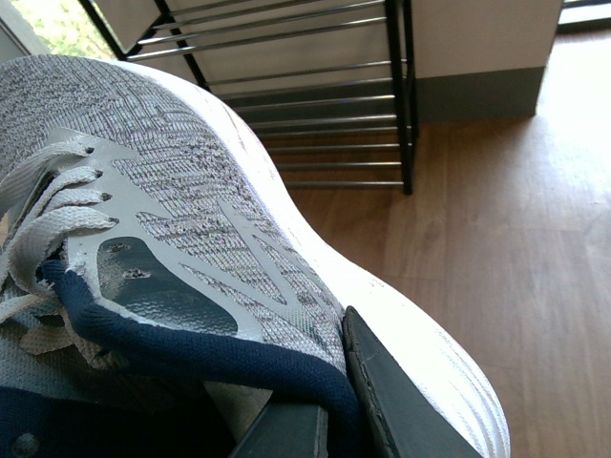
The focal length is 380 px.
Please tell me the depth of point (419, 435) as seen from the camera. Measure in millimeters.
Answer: 59 mm
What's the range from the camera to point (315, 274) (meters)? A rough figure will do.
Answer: 0.10 m
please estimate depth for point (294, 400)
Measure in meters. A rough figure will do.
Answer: 0.06 m
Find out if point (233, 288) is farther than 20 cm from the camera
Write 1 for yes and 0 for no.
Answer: 0
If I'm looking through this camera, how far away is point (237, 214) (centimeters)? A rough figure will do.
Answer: 10 cm
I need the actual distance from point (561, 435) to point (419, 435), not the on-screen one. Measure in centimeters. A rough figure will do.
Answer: 59 cm
